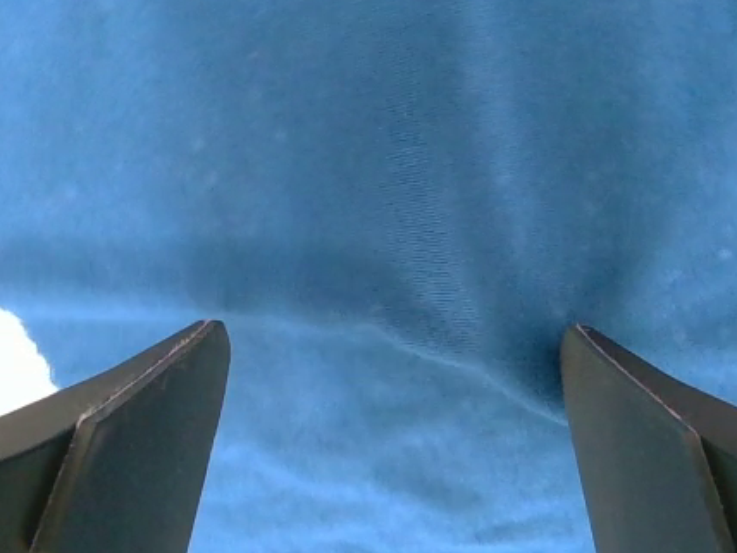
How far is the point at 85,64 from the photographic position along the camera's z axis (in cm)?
14.8

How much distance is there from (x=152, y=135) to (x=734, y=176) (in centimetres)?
12.2

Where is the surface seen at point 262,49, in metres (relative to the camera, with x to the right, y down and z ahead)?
(-0.021, -0.046, 0.137)

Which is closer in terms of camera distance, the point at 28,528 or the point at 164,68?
the point at 28,528

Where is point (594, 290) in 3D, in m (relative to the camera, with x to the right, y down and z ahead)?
(0.048, 0.003, 0.141)

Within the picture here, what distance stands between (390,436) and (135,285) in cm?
7.1

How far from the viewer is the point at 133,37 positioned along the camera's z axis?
0.468ft

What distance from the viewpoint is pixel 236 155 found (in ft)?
0.482

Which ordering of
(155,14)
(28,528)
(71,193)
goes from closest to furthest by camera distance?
(28,528)
(155,14)
(71,193)

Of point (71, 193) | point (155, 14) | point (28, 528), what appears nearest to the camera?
point (28, 528)

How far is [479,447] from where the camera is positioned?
16.2 centimetres

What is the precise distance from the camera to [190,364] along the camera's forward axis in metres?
0.129

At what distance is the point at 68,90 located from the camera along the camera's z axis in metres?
0.151

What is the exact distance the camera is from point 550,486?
16.4 cm

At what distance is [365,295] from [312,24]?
57 mm

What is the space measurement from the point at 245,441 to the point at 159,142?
7.8cm

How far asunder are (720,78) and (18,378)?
0.185 meters

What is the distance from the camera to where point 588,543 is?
0.170 m

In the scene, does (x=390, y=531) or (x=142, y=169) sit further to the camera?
(x=390, y=531)

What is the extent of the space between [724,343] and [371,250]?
3.02 inches

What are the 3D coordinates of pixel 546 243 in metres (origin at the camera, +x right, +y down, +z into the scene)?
(0.037, -0.007, 0.139)

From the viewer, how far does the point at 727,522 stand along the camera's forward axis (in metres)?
0.075

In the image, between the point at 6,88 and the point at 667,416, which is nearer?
the point at 667,416
